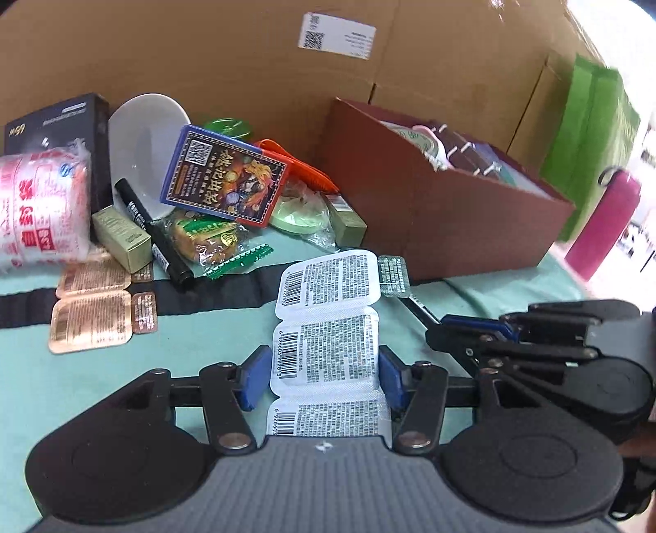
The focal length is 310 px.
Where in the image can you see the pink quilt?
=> I can't tell, because I don't see any pink quilt.
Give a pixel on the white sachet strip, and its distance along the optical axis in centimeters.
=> (328, 328), 15.3 cm
